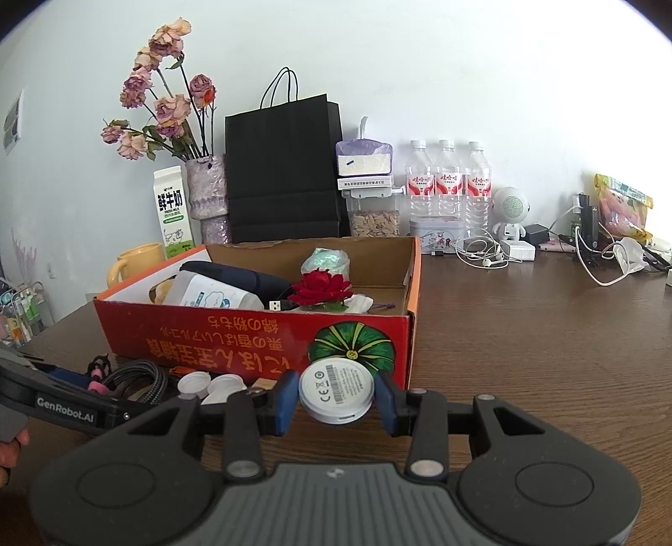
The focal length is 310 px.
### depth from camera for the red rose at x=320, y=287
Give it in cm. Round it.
29 centimetres.

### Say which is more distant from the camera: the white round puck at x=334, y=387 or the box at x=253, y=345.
The box.

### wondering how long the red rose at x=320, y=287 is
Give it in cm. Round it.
5 centimetres.

